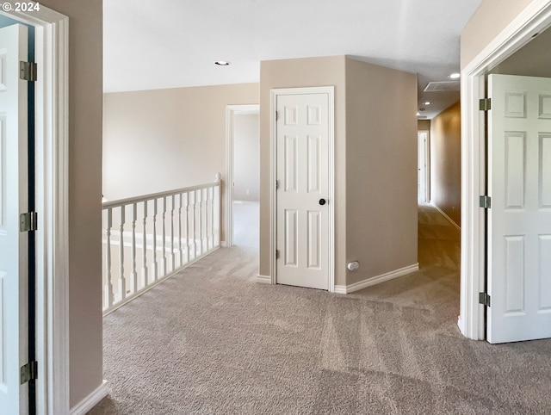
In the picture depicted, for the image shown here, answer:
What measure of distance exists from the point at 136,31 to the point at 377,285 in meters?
3.36

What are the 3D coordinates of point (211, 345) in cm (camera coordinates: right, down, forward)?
(-45, 96, 230)

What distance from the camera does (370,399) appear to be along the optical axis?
1.76m

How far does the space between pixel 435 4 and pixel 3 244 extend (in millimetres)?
2894

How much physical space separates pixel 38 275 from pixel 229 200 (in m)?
3.63

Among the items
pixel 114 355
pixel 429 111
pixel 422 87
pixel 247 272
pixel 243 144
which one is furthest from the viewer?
pixel 243 144

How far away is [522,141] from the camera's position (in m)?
2.35

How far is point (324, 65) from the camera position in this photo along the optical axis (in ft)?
10.9

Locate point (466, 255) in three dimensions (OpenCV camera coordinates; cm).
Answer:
(144, 36, 250)

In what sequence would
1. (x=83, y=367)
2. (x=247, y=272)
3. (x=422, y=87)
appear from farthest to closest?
(x=422, y=87) → (x=247, y=272) → (x=83, y=367)

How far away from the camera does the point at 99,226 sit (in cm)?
175

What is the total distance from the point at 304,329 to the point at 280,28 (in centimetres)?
240

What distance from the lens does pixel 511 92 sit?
2.33m

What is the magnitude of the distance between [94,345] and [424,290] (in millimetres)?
2962

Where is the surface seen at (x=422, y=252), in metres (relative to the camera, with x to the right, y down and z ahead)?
(2.17, 0.67, 4.88)

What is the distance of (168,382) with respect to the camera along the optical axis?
1.90m

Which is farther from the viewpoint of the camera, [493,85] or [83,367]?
[493,85]

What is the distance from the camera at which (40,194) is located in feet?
4.78

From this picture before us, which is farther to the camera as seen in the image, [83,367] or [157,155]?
[157,155]

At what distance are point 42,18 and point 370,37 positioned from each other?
7.87 ft

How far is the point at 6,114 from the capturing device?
4.72ft

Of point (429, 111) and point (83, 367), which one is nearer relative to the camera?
point (83, 367)

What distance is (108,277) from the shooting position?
283 centimetres
